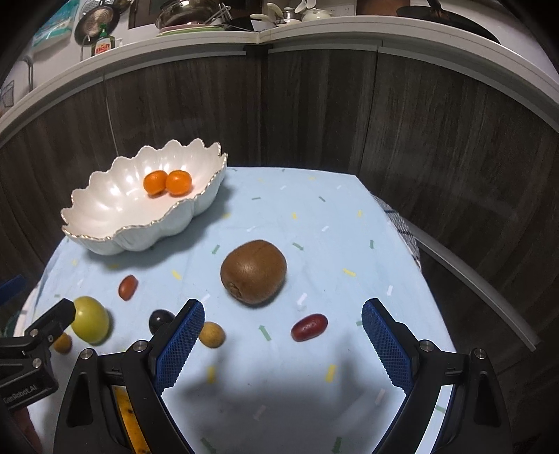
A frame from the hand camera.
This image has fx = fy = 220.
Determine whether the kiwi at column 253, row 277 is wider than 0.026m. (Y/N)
Y
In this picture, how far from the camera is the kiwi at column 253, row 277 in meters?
Approximately 0.172m.
